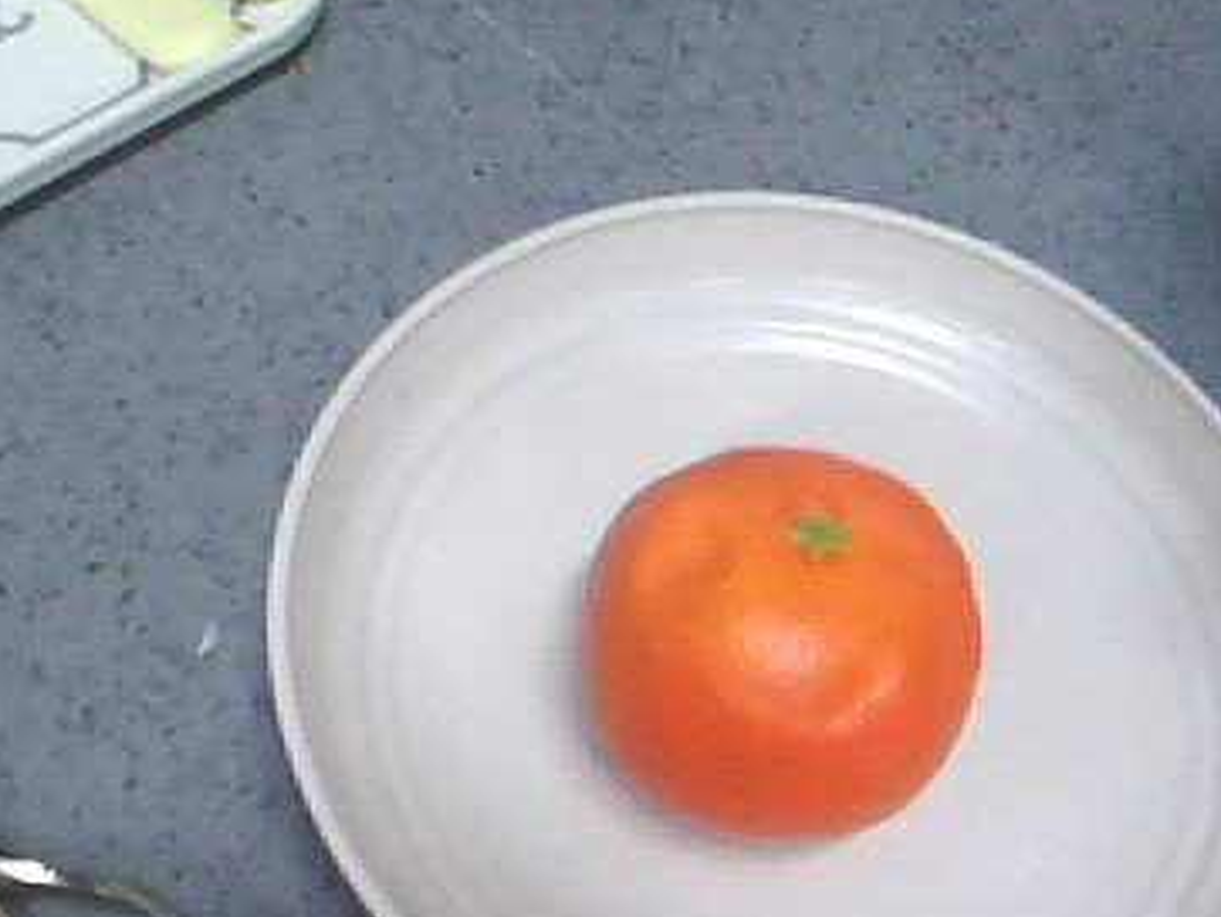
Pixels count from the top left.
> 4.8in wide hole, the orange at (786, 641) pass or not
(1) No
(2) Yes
2
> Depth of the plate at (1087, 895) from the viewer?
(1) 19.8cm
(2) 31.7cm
2
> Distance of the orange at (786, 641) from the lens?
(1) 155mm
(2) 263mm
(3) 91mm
2
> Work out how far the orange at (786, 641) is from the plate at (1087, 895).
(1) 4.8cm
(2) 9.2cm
2
